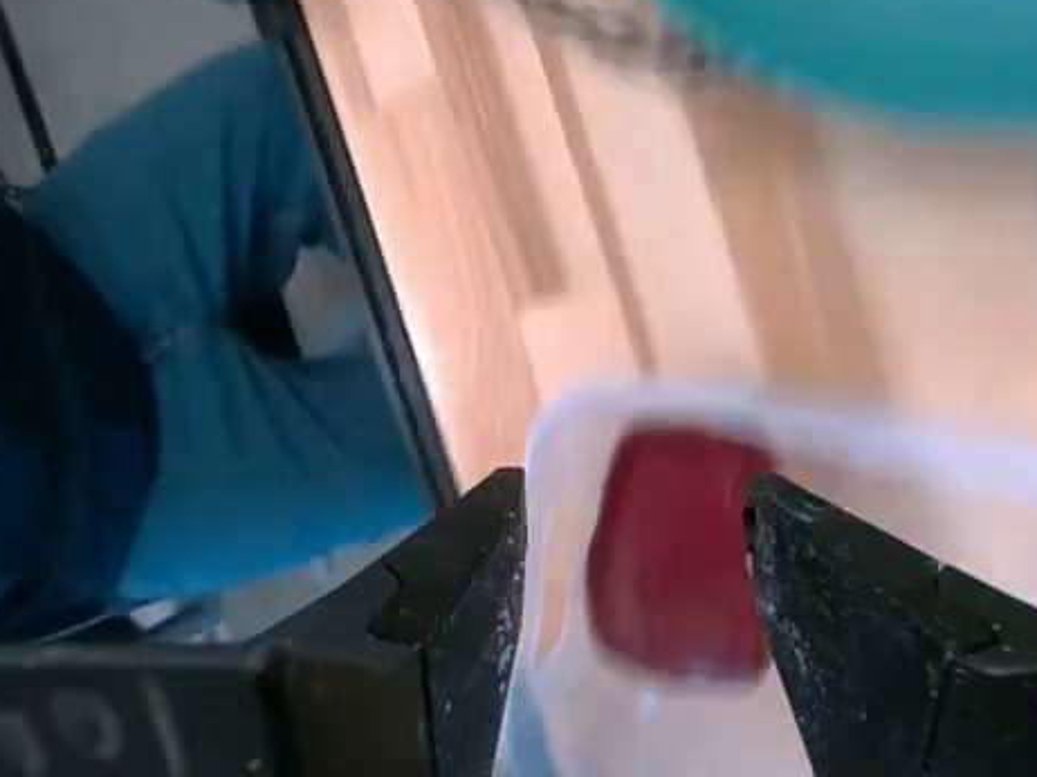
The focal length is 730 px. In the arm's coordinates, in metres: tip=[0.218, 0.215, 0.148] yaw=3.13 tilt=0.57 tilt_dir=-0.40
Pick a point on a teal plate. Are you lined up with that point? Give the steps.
Teal plate: at (937, 43)
Going straight down, the gripper lands at: (835, 374)
Error right in the picture: about 0.026 m
Error up in the picture: about 0.089 m
Picture right, in the arm's axes = (cos(yaw), sin(yaw)) = (cos(3.13), sin(3.13)) = (-1.000, 0.012)
Picture up, in the arm's axes = (-sin(yaw), cos(yaw)) = (-0.012, -1.000)
Move = error right * picture right + error up * picture up = 0.026 * (-1.000, 0.012) + 0.089 * (-0.012, -1.000) = (-0.027, -0.089) m
Target = tip + move = (0.218, 0.215) + (-0.027, -0.089) = (0.191, 0.126) m
Distance to move = sqrt((-0.027)^2 + (-0.089)^2) = 0.093 m
Lined up (within 0.02 m)? 0.093 >= 0.02, so no
